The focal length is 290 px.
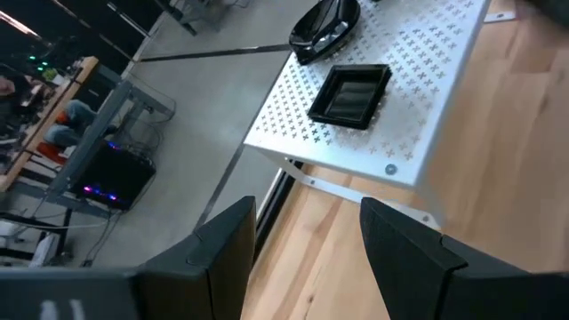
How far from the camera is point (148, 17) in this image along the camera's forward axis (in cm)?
461.6

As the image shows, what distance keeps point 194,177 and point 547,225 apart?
2.196 metres

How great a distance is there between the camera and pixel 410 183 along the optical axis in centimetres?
22.4

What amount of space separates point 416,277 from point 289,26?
2638mm

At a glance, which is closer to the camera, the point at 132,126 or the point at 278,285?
the point at 278,285

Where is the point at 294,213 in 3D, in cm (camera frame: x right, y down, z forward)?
(1.3, 8.0, 44.7)

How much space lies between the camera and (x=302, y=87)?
351 millimetres

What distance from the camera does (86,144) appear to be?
2444 mm

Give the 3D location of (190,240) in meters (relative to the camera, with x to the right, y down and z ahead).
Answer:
(-0.023, 0.019, 0.070)

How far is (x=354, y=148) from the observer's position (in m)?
0.268

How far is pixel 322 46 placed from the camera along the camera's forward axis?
1.043ft

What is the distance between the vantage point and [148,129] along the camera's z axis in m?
3.036

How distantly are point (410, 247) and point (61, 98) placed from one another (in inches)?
118.67

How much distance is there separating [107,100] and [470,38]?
9.899 ft

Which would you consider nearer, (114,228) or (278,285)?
(278,285)

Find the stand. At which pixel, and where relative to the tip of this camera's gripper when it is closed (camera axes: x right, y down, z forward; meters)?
(418, 106), offset (0.104, -0.068, 0.139)

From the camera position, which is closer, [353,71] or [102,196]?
[353,71]

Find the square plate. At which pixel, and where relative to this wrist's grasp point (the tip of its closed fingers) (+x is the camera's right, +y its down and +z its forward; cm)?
[350, 94], offset (5.2, -8.4, 16.7)

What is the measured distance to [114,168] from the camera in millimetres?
2471
